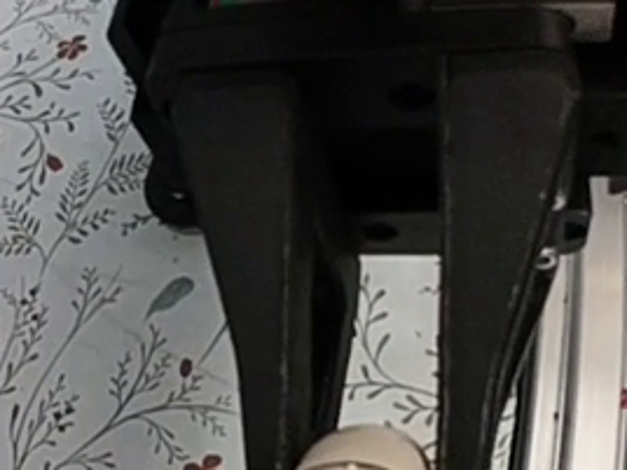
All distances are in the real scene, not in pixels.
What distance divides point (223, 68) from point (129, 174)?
26.8 centimetres

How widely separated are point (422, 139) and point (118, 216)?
0.26 metres

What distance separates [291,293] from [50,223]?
279 mm

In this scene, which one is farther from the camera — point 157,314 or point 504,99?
point 157,314

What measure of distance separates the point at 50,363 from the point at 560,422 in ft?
0.73

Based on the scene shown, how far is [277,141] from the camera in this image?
0.12 metres

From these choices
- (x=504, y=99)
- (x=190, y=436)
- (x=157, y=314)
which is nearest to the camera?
(x=504, y=99)

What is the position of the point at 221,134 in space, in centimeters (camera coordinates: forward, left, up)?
(12.4, 1.4, 1.6)

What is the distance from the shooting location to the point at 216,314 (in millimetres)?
346

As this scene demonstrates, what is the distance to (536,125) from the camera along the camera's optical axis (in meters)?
0.11

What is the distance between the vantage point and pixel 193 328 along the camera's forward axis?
0.34m

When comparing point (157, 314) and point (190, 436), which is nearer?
point (190, 436)

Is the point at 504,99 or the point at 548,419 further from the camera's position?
the point at 548,419

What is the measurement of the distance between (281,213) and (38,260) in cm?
27.0

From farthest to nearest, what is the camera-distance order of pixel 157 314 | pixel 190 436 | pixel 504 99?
pixel 157 314 → pixel 190 436 → pixel 504 99

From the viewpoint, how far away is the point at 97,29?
43.3 cm

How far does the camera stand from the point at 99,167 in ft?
1.26

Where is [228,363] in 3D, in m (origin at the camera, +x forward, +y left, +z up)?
(0.335, 0.036, -0.055)

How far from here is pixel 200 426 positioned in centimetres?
32.0

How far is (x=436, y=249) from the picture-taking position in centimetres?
17.2

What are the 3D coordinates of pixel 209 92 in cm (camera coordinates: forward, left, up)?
(12.5, 1.6, 2.3)

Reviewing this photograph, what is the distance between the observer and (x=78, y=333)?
0.34m

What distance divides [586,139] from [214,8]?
0.237ft
